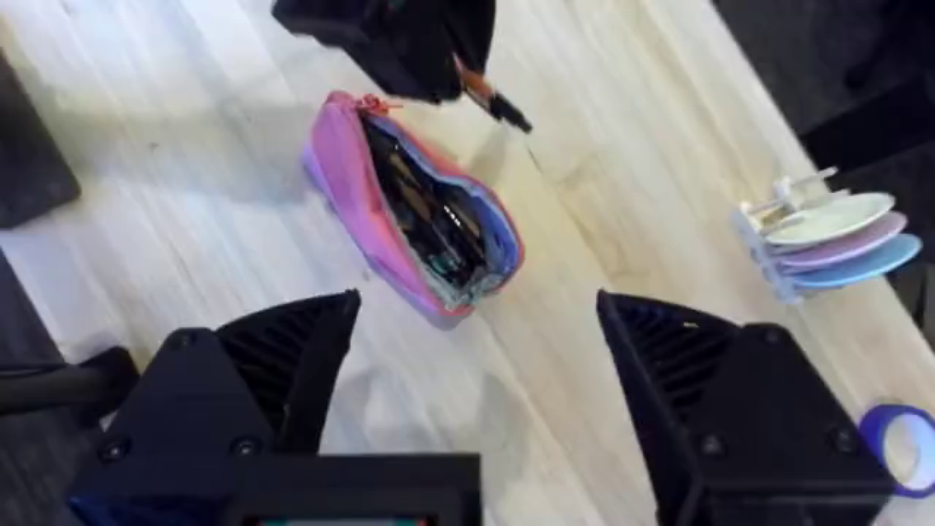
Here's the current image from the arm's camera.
Question: From this vantage point, how far off is the small pink fabric pencil pouch?
Answer: 19 inches

Question: wondering how long the small pink fabric pencil pouch is
Answer: 9 inches

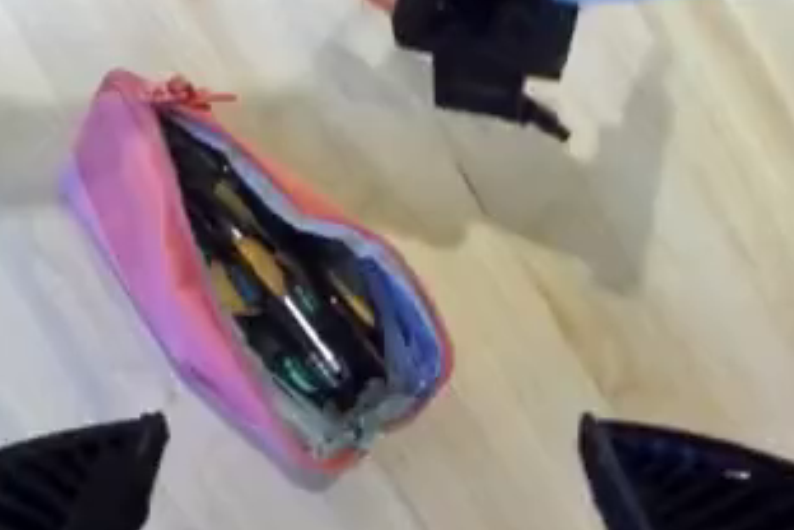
Question: From this vantage point, how far off is the small pink fabric pencil pouch?
Answer: 19 inches

